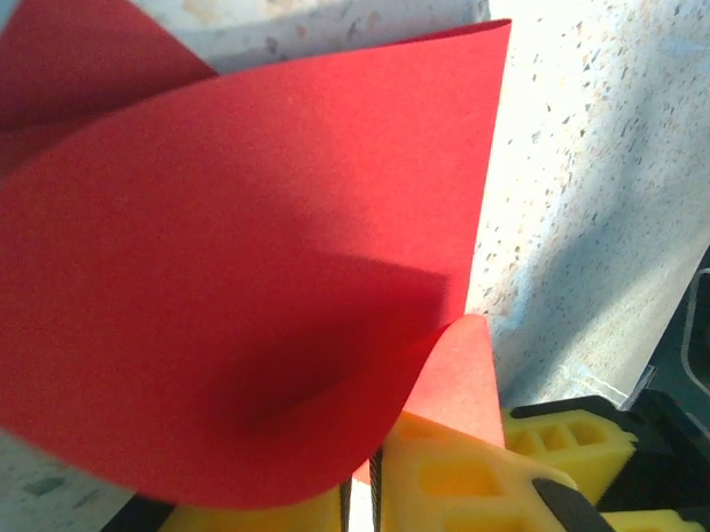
**Which sits further from the lens, the paper seen at 241,275 or the table seen at 608,161? Answer in a sentence.**
Of the table seen at 608,161 and the paper seen at 241,275, the one sitting further away is the table.

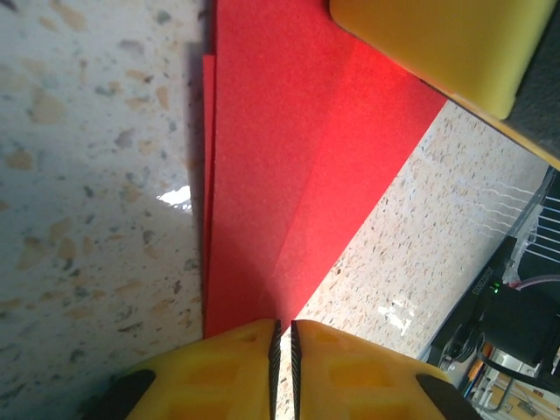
**Which sits further from the lens, the spot at pixel 524,320 or the table seen at 87,175? Answer in a sentence.**
Of the table seen at 87,175 and the spot at pixel 524,320, the one sitting further away is the spot at pixel 524,320.

